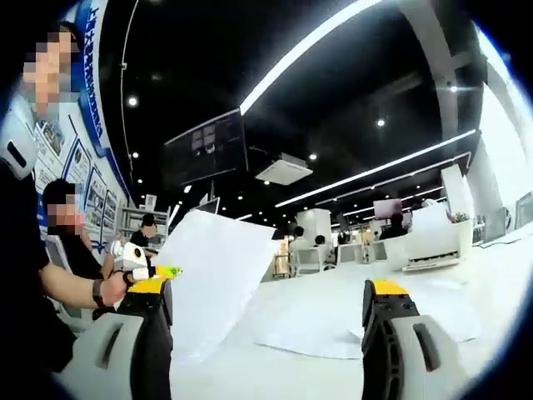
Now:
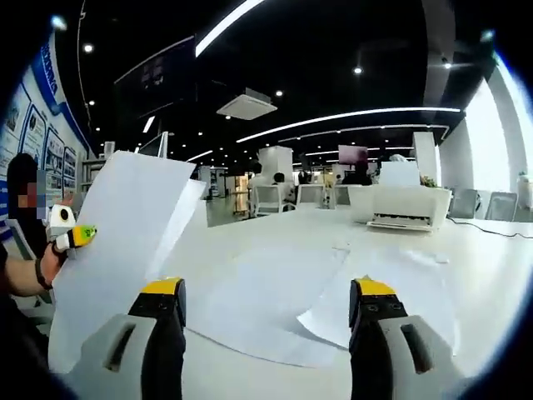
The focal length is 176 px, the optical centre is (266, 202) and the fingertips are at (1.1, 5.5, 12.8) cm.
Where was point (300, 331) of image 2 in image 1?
[350, 339]
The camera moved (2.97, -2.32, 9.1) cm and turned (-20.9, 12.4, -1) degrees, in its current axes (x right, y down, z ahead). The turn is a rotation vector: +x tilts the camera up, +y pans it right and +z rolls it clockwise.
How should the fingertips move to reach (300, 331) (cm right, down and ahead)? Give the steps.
In image 1: (350, 339)
Lens distortion: too large to triangulate
Depth ≈ 14.6 cm
Right of the camera ≈ 3.5 cm
Down from the camera ≈ 13.5 cm
From the fingertips = (right, down, depth) − fingertips = (3.5, 13.5, 14.6) − (1.1, 5.5, 12.8) = (2.4, 8.0, 1.8) cm
Between the fingers? no
